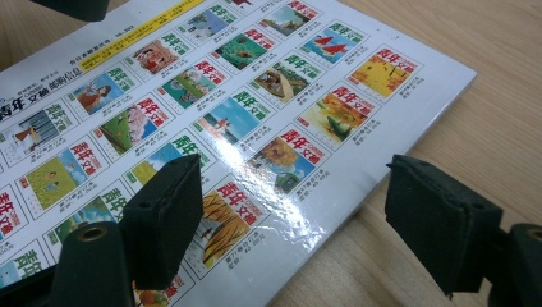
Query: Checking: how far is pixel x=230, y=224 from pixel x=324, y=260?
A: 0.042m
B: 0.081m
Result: A
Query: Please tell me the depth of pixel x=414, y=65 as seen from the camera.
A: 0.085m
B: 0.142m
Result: B
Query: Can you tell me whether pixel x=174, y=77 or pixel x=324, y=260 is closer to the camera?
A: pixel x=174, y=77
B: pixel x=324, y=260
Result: B
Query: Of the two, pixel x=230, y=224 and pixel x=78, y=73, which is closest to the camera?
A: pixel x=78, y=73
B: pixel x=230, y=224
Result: B
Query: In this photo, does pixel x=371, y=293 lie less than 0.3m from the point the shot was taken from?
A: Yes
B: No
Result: A
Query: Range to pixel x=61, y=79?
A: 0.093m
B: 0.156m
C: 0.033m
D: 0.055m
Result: B
